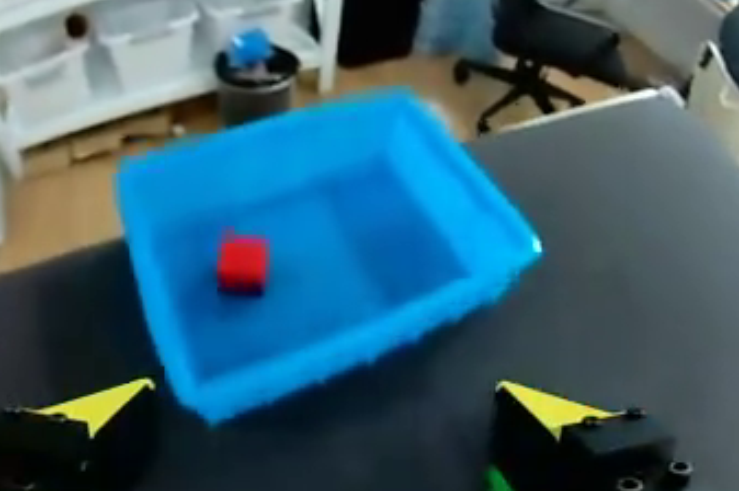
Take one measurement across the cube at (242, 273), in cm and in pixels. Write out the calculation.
Actual size ≈ 3.8 cm
Edge pixels: (242, 235), (242, 294)
Apparent size = 294 - 235 = 59 px
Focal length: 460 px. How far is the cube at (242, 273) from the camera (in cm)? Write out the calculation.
Distance from the camera = focal length × actual size / apparent size = 460 × 3.8 / 59 = 29.6 cm
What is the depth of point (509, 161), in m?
0.423
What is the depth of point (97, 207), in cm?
125.3
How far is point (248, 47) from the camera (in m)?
1.260
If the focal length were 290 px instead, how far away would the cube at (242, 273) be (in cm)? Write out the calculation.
Distance from the camera = focal length × actual size / apparent size = 290 × 3.8 / 59 = 18.7 cm
